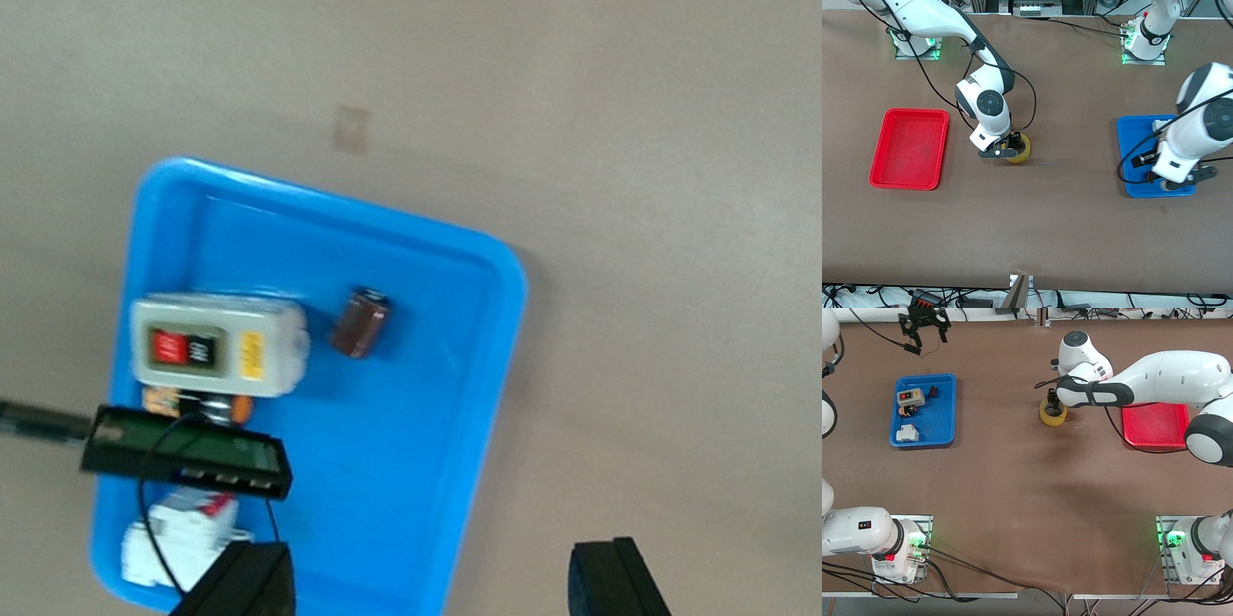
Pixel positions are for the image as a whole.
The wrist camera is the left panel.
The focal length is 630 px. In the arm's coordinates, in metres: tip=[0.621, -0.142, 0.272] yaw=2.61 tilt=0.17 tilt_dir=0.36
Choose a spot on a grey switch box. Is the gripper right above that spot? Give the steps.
Grey switch box: at (213, 341)
Going straight down, the gripper lands at: (496, 349)
Offset right in the picture ≈ -0.176 m
Offset up in the picture ≈ 0.010 m
Picture right, in the arm's axes = (cos(yaw), sin(yaw)) = (cos(2.61), sin(2.61)) = (-0.862, 0.507)
Picture up, in the arm's axes = (-sin(yaw), cos(yaw)) = (-0.507, -0.862)
Move = offset right × picture right + offset up × picture up = -0.176 × (-0.862, 0.507) + 0.010 × (-0.507, -0.862) = (0.147, -0.098) m
Target = tip + move = (0.621, -0.142) + (0.147, -0.098) = (0.768, -0.240) m
Length of the move = √(0.147² + (-0.098)²) = 0.177 m
Lined up (within 0.02 m)? 0.177 ≥ 0.02, so no
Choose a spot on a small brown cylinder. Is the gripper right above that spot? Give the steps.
Small brown cylinder: at (363, 322)
Going straight down, the gripper lands at: (496, 349)
Offset right in the picture ≈ -0.087 m
Offset up in the picture ≈ 0.016 m
Picture right, in the arm's axes = (cos(yaw), sin(yaw)) = (cos(2.61), sin(2.61)) = (-0.862, 0.507)
Picture up, in the arm's axes = (-sin(yaw), cos(yaw)) = (-0.507, -0.862)
Move = offset right × picture right + offset up × picture up = -0.087 × (-0.862, 0.507) + 0.016 × (-0.507, -0.862) = (0.067, -0.058) m
Target = tip + move = (0.621, -0.142) + (0.067, -0.058) = (0.688, -0.200) m
Length of the move = √(0.067² + (-0.058)²) = 0.089 m
Lined up (within 0.02 m)? 0.089 ≥ 0.02, so no
